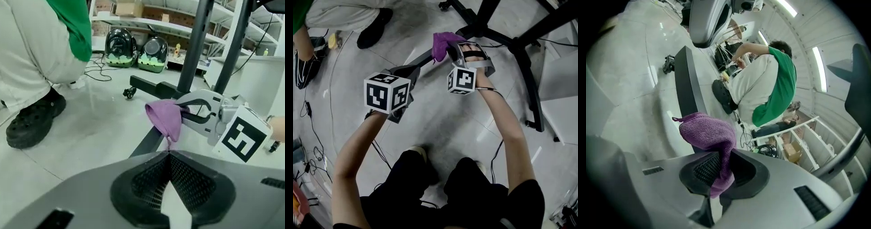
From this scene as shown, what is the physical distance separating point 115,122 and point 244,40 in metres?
0.61

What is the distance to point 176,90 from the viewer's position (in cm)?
36.3

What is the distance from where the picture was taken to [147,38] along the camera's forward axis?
3.641 feet

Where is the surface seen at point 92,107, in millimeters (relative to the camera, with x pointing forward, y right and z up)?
(465, -224, 27)

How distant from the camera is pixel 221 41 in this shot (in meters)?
0.85

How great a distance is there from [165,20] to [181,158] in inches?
62.61

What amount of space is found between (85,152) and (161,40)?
3.820 feet

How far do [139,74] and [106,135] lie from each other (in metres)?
0.75

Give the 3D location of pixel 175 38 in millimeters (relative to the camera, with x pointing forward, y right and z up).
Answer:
(1427, 518, 1321)

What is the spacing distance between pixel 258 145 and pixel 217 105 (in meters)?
0.10

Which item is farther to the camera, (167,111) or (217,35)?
(217,35)

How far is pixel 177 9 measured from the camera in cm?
111.9

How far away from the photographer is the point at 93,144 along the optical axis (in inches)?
12.38

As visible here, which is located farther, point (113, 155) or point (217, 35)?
point (217, 35)

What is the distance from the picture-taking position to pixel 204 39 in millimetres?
232

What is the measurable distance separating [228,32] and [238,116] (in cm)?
155.6

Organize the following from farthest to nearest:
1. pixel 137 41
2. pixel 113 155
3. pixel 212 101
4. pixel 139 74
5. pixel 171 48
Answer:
pixel 171 48, pixel 137 41, pixel 139 74, pixel 113 155, pixel 212 101

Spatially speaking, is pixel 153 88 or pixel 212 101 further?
pixel 153 88

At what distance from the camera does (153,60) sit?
3.207 feet

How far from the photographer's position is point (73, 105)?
0.46 metres

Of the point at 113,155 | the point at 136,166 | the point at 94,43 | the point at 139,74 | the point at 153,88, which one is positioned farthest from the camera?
the point at 94,43

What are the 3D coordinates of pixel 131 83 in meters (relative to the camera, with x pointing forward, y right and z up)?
(0.521, -0.057, 0.159)

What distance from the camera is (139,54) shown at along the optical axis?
3.438ft
